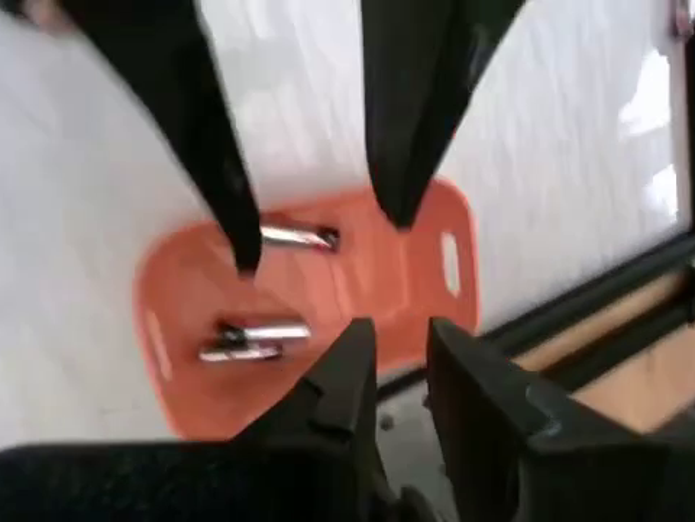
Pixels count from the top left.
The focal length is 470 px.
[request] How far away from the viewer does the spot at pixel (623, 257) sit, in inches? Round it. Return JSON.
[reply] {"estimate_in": 14}
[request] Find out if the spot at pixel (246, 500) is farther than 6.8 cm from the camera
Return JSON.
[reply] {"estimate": false}
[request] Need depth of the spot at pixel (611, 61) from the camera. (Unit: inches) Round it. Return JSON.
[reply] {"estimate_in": 13}
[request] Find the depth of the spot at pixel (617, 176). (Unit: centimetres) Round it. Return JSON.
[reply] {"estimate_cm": 34}
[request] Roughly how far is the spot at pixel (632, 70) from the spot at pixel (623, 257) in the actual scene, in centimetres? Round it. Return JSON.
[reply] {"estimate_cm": 14}
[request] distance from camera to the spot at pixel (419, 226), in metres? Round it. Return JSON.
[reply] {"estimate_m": 0.29}
